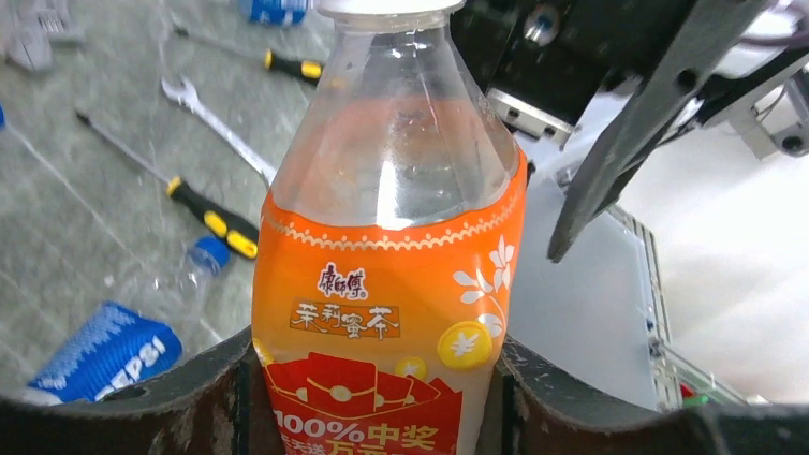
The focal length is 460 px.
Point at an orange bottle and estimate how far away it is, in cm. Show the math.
Position in the image: (392, 213)
Endpoints: (260, 238), (514, 267)
Size in pixels = sqrt((514 - 260)^2 + (267 - 238)^2) = 256 px
Physical size ≈ 5.3 cm
Depth = focal length * physical size / size in pixels = 460 * 5.3 / 256 = 9.5 cm
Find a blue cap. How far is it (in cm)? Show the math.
Position in the image: (208, 253)
Endpoints: (195, 243), (226, 262)
Size in pixels = sqrt((226 - 195)^2 + (262 - 243)^2) = 36 px
Physical size ≈ 3.0 cm
Depth = focal length * physical size / size in pixels = 460 * 3.0 / 36 = 38.3 cm
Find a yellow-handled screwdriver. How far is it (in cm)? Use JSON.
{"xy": [231, 226], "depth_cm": 40.8}
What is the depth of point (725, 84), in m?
0.456
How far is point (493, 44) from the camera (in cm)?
20.7
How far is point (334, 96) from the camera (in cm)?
9.6
